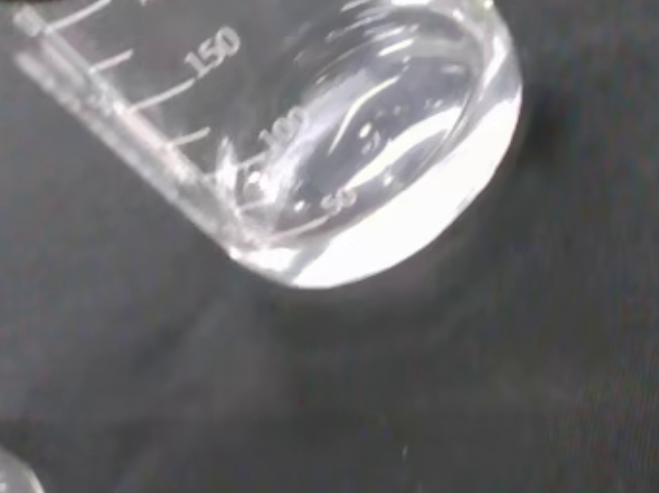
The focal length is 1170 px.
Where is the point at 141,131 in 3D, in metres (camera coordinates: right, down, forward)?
(-0.029, -0.018, 0.181)

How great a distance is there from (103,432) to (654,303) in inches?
4.12

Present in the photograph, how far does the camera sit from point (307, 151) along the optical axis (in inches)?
7.07

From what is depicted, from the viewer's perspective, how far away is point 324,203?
18.6 centimetres

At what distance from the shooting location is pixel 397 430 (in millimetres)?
178

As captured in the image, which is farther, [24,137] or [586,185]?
[24,137]

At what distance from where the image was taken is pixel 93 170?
0.28 metres

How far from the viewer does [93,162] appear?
0.907 feet

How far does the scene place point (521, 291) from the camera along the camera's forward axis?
181mm

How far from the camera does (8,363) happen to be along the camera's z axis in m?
0.25

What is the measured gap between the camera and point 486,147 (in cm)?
19.2

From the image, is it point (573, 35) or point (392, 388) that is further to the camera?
point (573, 35)

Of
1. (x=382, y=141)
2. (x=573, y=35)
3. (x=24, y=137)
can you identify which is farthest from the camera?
(x=24, y=137)

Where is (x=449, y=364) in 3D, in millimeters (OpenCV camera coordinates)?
(18, 18, 180)

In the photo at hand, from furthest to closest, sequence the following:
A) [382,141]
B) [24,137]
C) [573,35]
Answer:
[24,137] > [573,35] > [382,141]

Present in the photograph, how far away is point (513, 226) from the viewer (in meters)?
0.19

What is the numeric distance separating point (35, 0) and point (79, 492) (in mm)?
92

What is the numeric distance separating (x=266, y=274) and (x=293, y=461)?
0.128 feet

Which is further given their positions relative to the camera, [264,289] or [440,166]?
[264,289]

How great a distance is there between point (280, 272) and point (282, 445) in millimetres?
31

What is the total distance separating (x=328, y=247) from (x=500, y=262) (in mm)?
28

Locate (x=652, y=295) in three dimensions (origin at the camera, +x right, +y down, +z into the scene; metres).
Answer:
(0.045, 0.007, 0.167)
